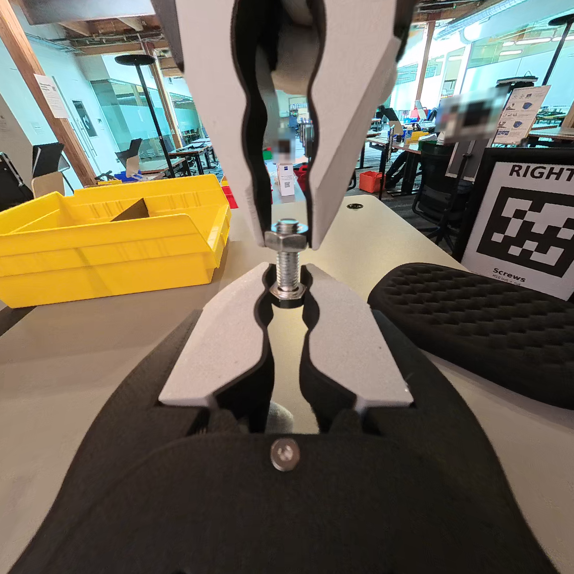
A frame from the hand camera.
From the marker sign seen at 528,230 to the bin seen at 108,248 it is 72.2 cm.
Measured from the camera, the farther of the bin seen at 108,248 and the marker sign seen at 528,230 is the marker sign.
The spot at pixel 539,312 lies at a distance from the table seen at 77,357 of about 44.3 cm.
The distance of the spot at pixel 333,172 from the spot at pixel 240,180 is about 3.4 cm.
